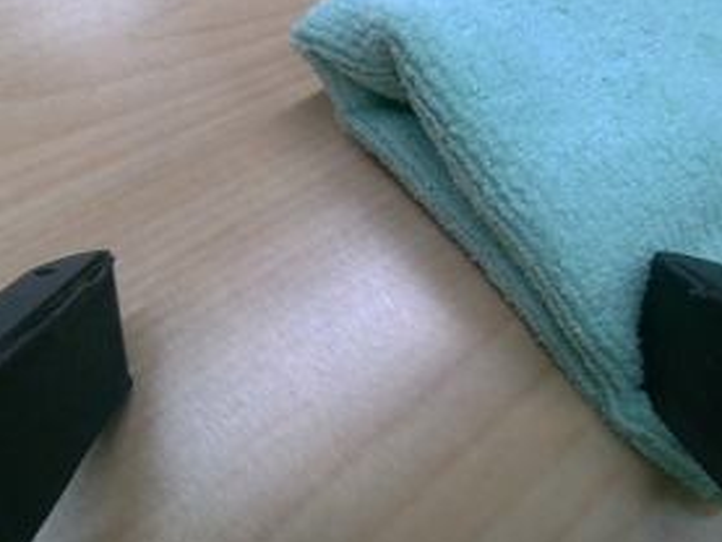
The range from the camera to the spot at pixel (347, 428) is 3.8 inches.
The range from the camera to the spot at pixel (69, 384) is 2.8 inches.
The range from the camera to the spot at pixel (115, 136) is 4.7 inches.
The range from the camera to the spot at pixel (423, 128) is 4.2 inches.
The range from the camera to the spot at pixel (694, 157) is 3.9 inches.
